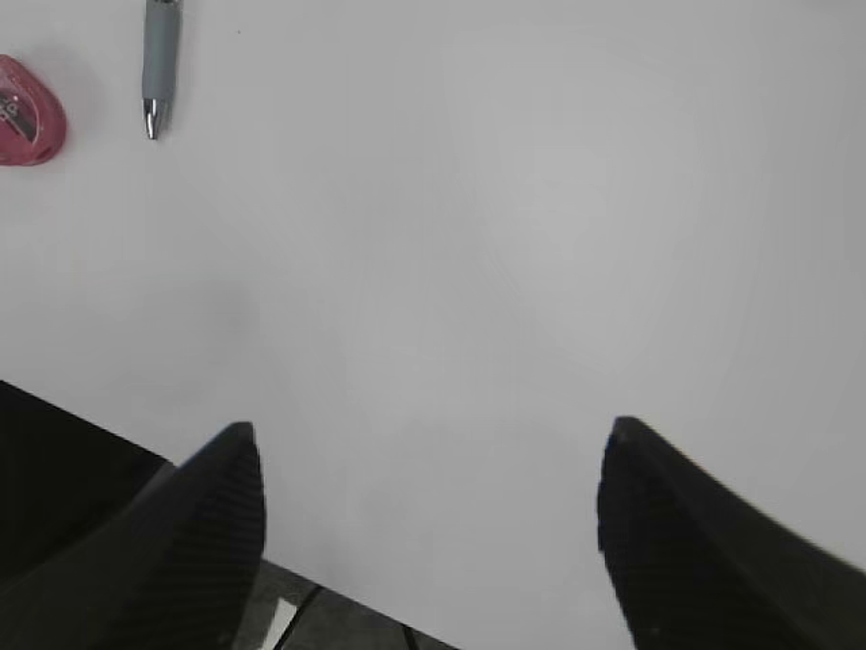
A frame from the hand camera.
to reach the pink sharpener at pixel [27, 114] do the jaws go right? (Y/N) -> N
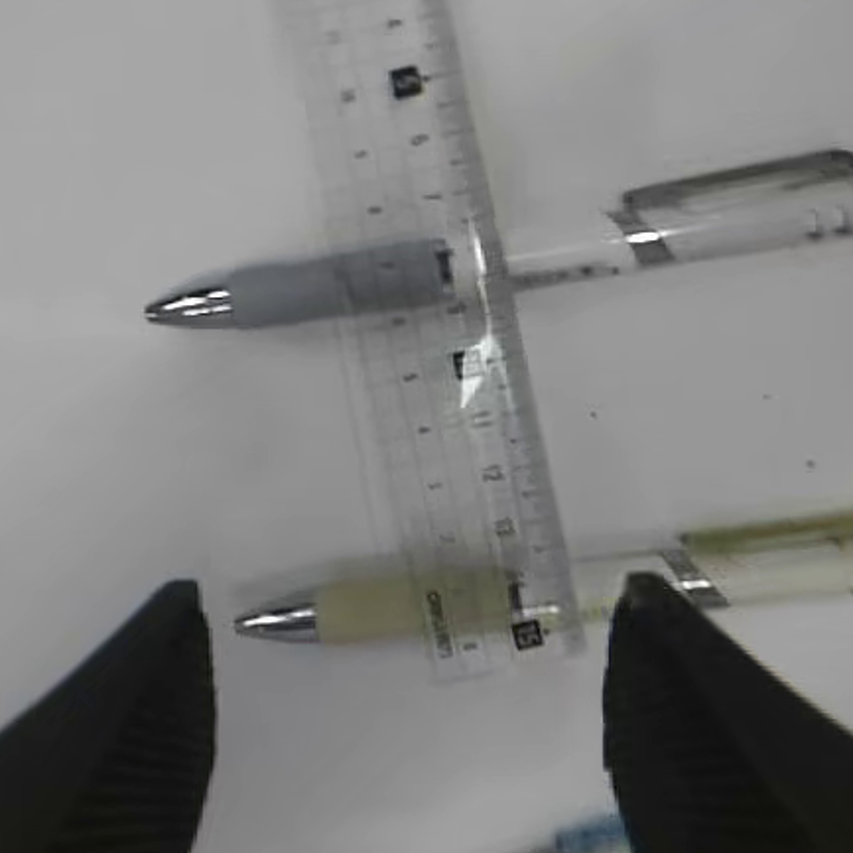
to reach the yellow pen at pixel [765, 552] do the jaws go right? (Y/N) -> Y
